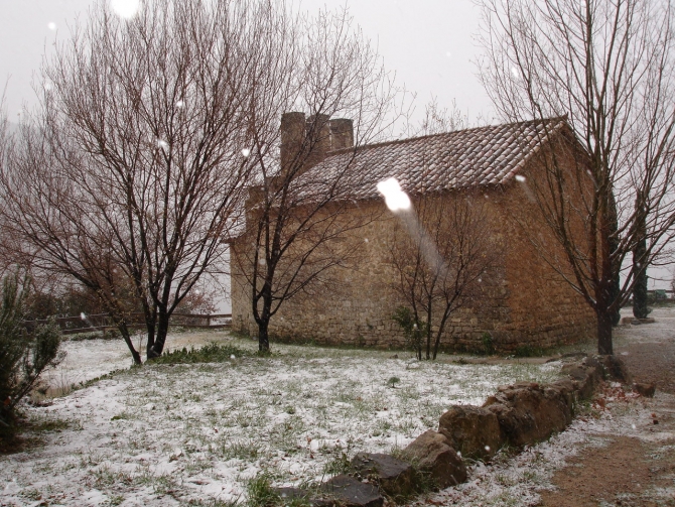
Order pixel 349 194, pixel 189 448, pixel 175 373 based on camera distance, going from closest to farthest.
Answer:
pixel 189 448, pixel 175 373, pixel 349 194

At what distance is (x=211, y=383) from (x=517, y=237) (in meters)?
9.22

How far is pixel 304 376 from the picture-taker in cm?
808

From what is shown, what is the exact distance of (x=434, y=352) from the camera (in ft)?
40.5

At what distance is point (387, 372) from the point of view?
27.7 feet

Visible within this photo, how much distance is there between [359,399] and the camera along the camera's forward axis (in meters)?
6.24

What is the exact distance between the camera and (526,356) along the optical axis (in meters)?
13.2

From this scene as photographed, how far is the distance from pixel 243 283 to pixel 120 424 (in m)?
13.3

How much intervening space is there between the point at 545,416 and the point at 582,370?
2.35 metres

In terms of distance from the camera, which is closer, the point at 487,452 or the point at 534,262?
the point at 487,452

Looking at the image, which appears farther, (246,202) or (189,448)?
(246,202)

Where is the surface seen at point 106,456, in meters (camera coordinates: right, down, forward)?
(-1.83, 1.60, 4.30)

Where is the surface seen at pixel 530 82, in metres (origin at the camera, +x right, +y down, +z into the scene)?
(3.20, -2.84, 9.03)

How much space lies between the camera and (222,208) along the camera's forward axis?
34.7ft

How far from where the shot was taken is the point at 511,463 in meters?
4.87

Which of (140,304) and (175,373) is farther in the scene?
(140,304)

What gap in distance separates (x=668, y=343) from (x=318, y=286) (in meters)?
9.41

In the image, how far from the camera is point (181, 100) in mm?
10141

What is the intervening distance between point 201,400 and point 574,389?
462 cm

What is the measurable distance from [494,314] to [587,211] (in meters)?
5.15

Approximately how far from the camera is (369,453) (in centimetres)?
421

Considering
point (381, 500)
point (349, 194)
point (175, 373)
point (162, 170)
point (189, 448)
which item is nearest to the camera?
point (381, 500)

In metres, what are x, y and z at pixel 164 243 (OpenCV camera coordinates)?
(-3.28, -0.19, 10.34)
